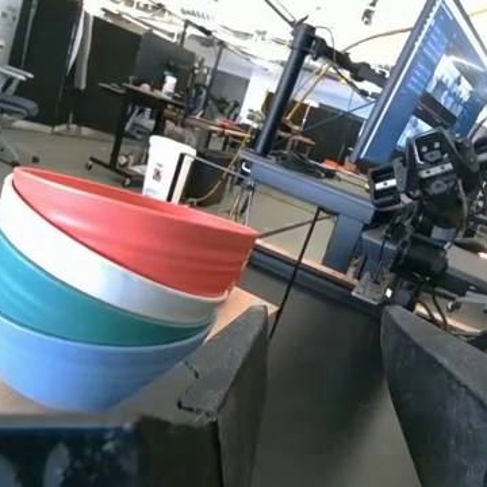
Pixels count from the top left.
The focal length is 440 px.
Prompt: How far are the gripper fingertips from the red bowl at (179, 245), in millimeters? Roughly is fine. Reply in plain English.
Response: The gap from the gripper tips to the red bowl at (179, 245) is around 132 millimeters.

Prompt: Estimate how far the teal bowl at (22, 291) sits to the left or right of the gripper tips. Use millimeters. Roughly is fine. Reply in plain English.
Response: Relative to the jaws, the side-to-side position of the teal bowl at (22, 291) is 140 millimeters left.

Prompt: how far ahead along the gripper direction is the teal bowl at (22, 291)
Use millimeters. Roughly is fine. Reply in plain English.
Response: Along where the gripper points, the separation between its tips and the teal bowl at (22, 291) is 96 millimeters.

